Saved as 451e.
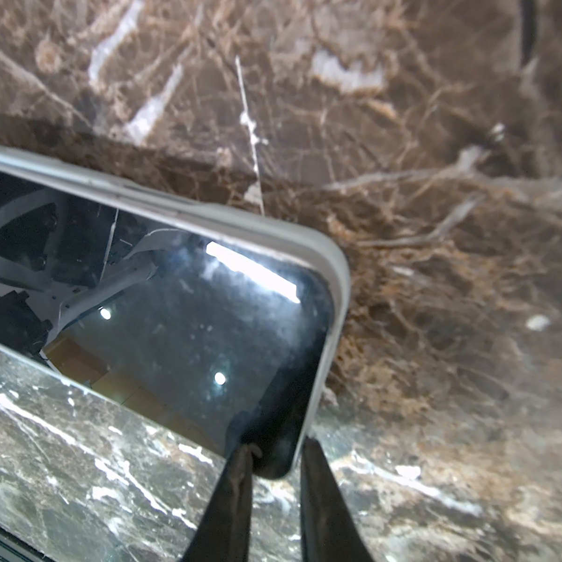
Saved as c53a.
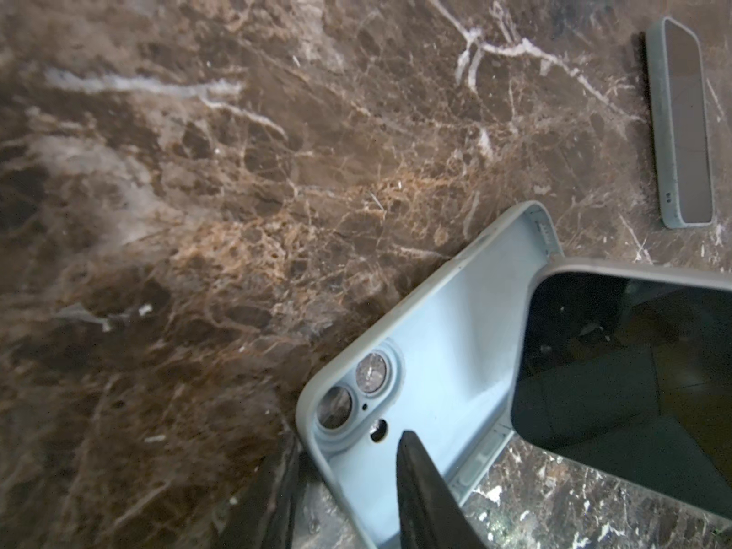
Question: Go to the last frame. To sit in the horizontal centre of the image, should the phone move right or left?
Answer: left

